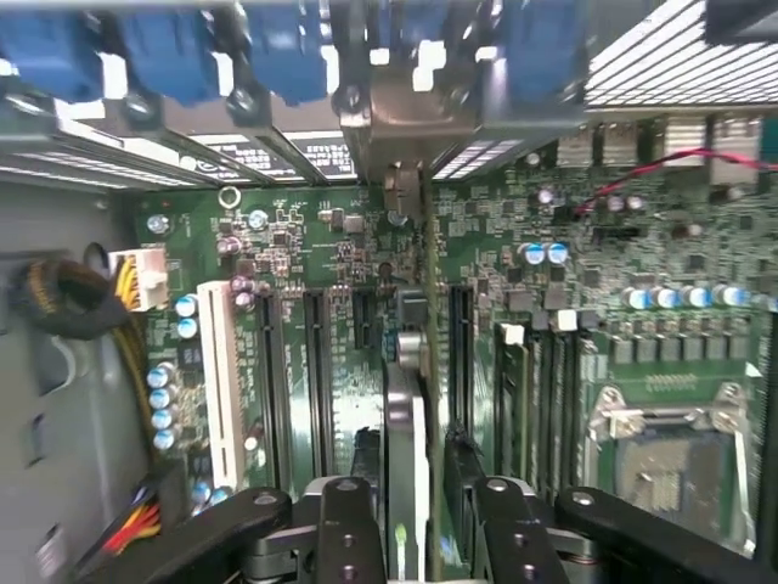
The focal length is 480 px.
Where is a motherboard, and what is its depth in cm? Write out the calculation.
Pixel: (598, 364)
Opposite edges: (150, 312), (763, 360)
Span in the image = √((763 − 150)² + (360 − 312)²) = 615 px
True span ≈ 27.1 cm
Depth = focal length × true span ÷ span in the image = 480 × 27.1 ÷ 615 = 21.2 cm
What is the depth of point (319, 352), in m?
0.207
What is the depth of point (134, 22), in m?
0.073
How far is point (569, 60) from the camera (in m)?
0.080
